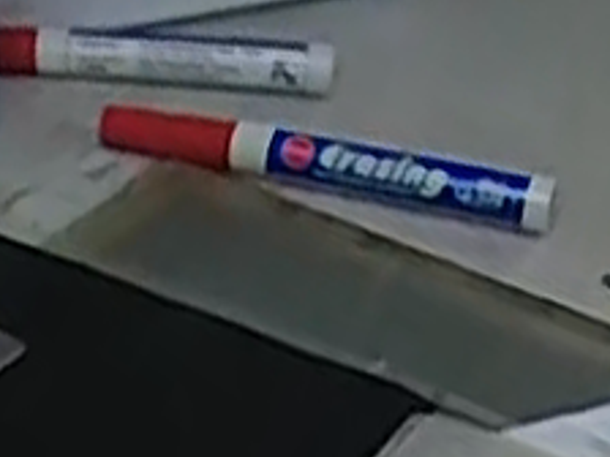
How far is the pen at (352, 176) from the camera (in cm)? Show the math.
Edge pixels: (100, 119), (553, 208)
True span across the view: about 13.9 cm
Span in the image = sqrt((553 - 100)^2 + (208 - 119)^2) = 462 px
Focal length: about 1750 px
Depth = focal length * true span / span in the image = 1750 * 13.9 / 462 = 52.7 cm
